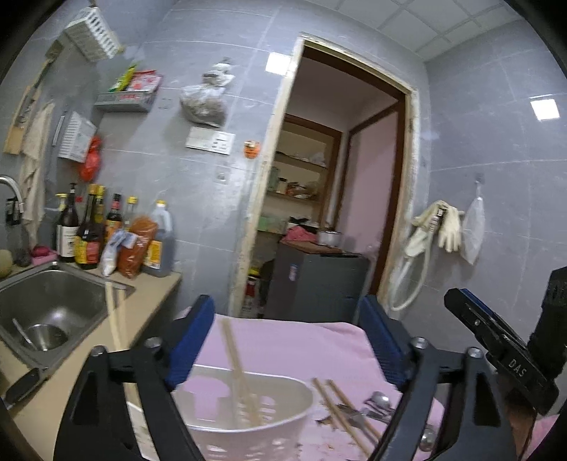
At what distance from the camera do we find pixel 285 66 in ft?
2.415

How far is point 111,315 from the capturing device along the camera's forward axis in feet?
1.090

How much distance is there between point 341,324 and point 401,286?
62.2cm

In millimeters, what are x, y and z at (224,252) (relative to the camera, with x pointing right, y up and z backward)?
(-221, -49, -781)

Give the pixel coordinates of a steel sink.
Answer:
[46, 305]

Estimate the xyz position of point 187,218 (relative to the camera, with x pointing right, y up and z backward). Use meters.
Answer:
(-0.351, 0.076, -0.729)

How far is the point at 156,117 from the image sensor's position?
0.643m

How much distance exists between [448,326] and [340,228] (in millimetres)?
1372

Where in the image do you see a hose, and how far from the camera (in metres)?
[436,227], 0.794 metres

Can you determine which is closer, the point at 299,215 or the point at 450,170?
the point at 450,170

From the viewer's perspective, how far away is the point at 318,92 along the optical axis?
178.2 centimetres

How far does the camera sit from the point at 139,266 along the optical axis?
0.590 m

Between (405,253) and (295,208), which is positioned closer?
(405,253)

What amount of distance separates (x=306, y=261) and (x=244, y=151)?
0.715 m

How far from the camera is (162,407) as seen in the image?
4.2 cm

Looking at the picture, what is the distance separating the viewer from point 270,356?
1.262 feet

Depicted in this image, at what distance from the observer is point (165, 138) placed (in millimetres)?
668

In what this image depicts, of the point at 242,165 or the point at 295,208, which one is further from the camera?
the point at 295,208

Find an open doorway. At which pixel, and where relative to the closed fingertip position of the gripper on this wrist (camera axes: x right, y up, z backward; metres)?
(337, 199), offset (0.515, 0.427, -1.936)

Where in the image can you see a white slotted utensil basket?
[248, 418]

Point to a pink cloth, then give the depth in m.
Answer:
(301,340), 0.466 m

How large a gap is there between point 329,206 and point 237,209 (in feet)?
4.931
